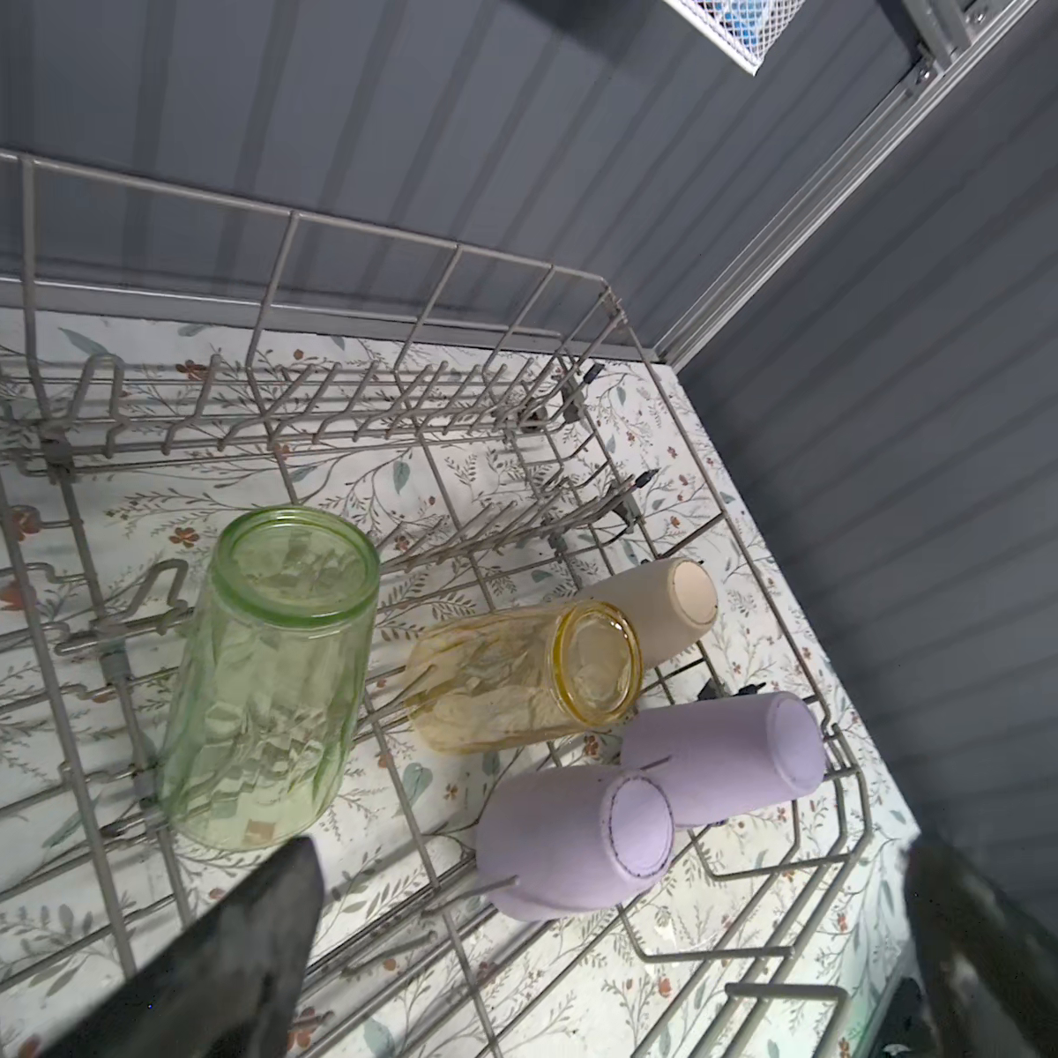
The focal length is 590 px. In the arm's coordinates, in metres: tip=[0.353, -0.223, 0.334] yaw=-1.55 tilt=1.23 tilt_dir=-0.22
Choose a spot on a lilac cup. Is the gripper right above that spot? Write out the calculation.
Lilac cup: at (732, 755)
Going straight down, the gripper lands at: (246, 998)
Error right in the picture ≈ 0.219 m
Error up in the picture ≈ 0.116 m
Picture right, in the arm's axes = (cos(yaw), sin(yaw)) = (cos(-1.55), sin(-1.55)) = (0.021, -1.000)
Picture up, in the arm's axes = (-sin(yaw), cos(yaw)) = (1.000, 0.021)
Move = error right * picture right + error up * picture up = 0.219 * (0.021, -1.000) + 0.116 * (1.000, 0.021) = (0.121, -0.217) m
Target = tip + move = (0.353, -0.223) + (0.121, -0.217) = (0.474, -0.440) m
Distance to move = sqrt(0.121^2 + (-0.217)^2) = 0.248 m
Lined up (within 0.02 m)? 0.248 >= 0.02, so no
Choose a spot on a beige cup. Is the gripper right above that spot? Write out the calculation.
Beige cup: at (661, 592)
Going straight down, the gripper lands at: (246, 998)
Error right in the picture ≈ 0.165 m
Error up in the picture ≈ 0.209 m
Picture right, in the arm's axes = (cos(yaw), sin(yaw)) = (cos(-1.55), sin(-1.55)) = (0.021, -1.000)
Picture up, in the arm's axes = (-sin(yaw), cos(yaw)) = (1.000, 0.021)
Move = error right * picture right + error up * picture up = 0.165 * (0.021, -1.000) + 0.209 * (1.000, 0.021) = (0.212, -0.161) m
Target = tip + move = (0.353, -0.223) + (0.212, -0.161) = (0.565, -0.384) m
Distance to move = sqrt(0.212^2 + (-0.161)^2) = 0.266 m
Lined up (within 0.02 m)? 0.266 >= 0.02, so no
